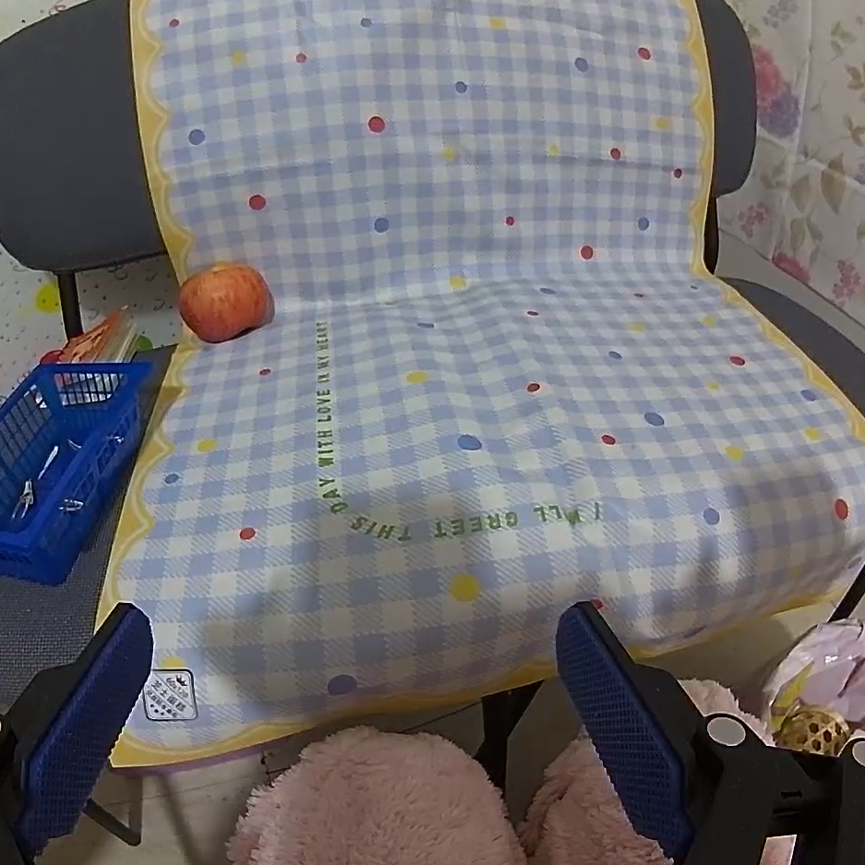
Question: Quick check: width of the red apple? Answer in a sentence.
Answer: I'd estimate 83 mm.

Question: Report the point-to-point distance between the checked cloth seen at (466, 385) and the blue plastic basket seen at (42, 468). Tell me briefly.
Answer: Roughly 321 mm.

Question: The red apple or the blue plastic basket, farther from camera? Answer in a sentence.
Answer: The red apple is farther.

